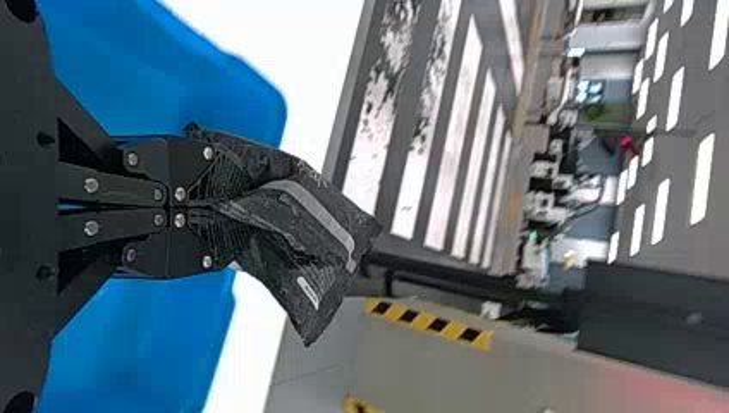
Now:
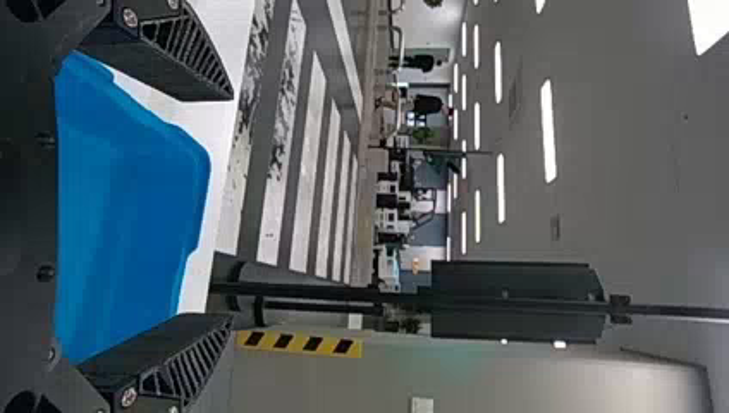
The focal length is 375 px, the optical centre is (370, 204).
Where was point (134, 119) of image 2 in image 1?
[182, 43]
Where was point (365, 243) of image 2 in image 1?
[510, 228]
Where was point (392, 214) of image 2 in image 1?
[547, 199]
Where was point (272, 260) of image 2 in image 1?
[407, 234]
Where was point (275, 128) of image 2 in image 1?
[422, 98]
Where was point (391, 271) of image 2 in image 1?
[538, 261]
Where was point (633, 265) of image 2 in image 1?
out of view
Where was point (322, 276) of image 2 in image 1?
[459, 256]
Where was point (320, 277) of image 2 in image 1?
[457, 258]
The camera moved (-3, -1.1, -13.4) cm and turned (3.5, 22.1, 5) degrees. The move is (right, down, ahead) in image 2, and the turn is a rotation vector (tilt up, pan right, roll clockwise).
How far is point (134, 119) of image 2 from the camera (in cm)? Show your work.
Same point in image 1: (182, 43)
Lens distortion: small
Corrected for the turn = (182, 43) rotated by (-3.5, -22.1, -5) degrees = (-66, 48)
Disparity in x = -66 - 134 = -200 px
Pixels from centre = -66 - 370 = -436 px
Depth = (focal length * move right - pixels from centre * move ahead) / disparity = (375 * (-3) - (-436) * (-13.4)) / (-200) = (-1125 - 5842.4) / (-200) = -6967.4 / (-200) = 34.8 cm
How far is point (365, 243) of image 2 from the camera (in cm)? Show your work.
Same point in image 1: (510, 228)
Lens distortion: small
Corrected for the turn = (510, 228) rotated by (-3.5, -22.1, -5) degrees = (362, 244)
Disparity in x = 362 - 365 = -3 px, too small to triangulate
Depth ≈ 778.8 cm
